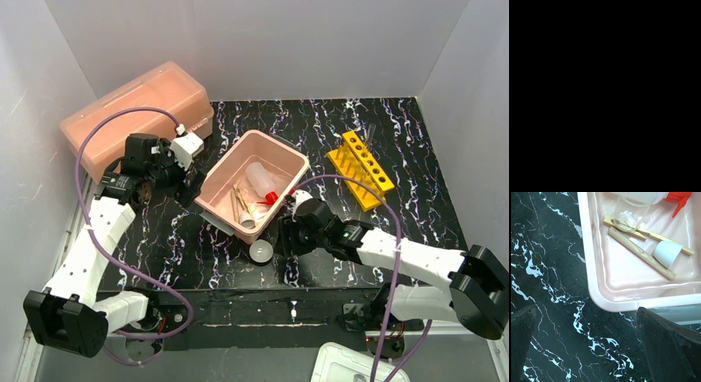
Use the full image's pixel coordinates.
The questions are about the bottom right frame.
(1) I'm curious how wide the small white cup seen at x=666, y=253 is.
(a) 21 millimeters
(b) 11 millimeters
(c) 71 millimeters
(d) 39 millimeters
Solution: (d) 39 millimeters
